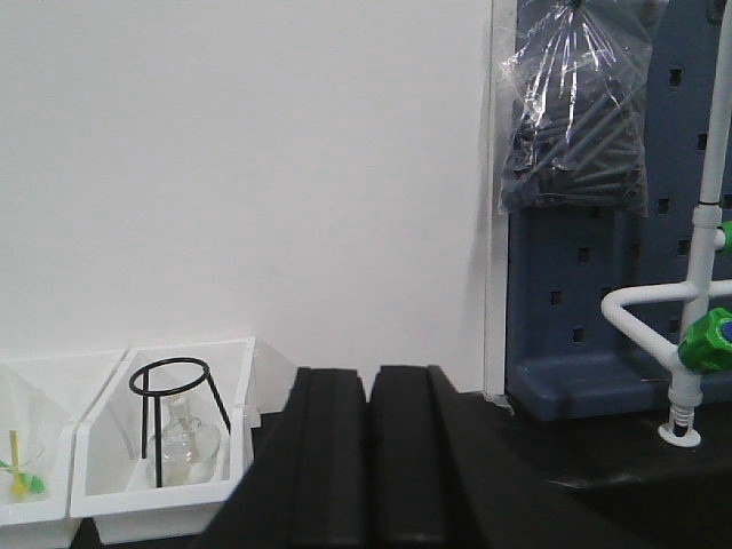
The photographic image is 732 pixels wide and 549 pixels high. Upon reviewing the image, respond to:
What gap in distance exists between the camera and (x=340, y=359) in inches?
30.18

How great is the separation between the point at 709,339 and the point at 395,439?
410mm

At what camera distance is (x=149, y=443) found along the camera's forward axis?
0.614m

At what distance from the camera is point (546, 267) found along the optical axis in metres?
0.737

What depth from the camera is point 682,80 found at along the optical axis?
0.692 metres

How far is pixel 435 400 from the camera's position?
0.103 meters

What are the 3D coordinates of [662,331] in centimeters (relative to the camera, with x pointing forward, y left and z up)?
(78.5, -40.9, -10.0)

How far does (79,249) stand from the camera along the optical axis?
0.684 m

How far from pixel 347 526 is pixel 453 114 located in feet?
2.200

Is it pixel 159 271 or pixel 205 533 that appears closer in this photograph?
pixel 205 533

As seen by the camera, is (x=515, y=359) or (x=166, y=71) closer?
(x=166, y=71)

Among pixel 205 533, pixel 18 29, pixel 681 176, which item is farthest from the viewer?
pixel 681 176

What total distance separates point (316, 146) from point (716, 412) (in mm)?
602

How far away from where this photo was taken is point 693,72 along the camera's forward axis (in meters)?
0.691

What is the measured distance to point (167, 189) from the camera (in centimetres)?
67.8

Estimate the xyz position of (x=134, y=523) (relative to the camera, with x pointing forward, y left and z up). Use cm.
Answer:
(54.2, 21.8, -25.1)

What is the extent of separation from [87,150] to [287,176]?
0.747ft

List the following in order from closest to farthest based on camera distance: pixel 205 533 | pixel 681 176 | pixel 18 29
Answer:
pixel 205 533, pixel 18 29, pixel 681 176

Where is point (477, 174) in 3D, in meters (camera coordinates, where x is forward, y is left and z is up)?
(0.722, -0.143, 0.107)

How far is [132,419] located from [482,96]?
565mm

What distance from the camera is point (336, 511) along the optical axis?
74 mm

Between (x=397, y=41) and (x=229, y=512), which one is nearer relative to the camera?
(x=229, y=512)

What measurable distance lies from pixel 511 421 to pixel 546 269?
20.0 centimetres
